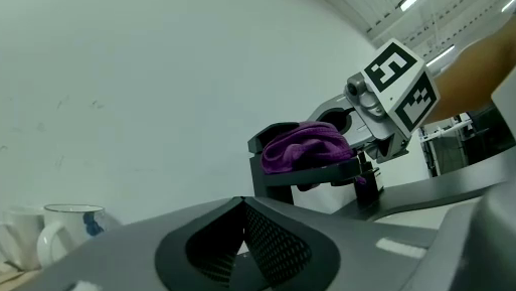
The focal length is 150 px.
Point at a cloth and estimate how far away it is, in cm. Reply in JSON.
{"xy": [303, 147], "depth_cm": 15.2}
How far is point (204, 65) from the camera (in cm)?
31.1
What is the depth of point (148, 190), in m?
0.19
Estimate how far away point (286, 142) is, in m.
0.17
